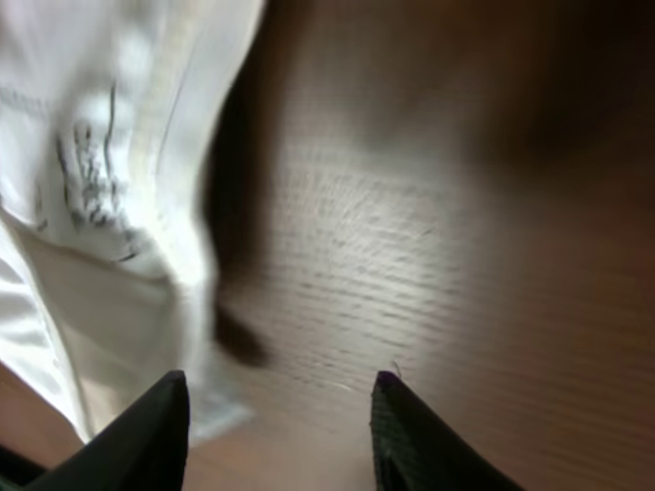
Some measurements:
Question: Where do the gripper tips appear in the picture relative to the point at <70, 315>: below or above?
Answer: below

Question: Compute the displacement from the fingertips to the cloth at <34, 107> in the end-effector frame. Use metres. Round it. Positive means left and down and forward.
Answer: +0.08, -0.05, +0.08

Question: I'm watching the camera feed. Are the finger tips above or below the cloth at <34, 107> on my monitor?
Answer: below

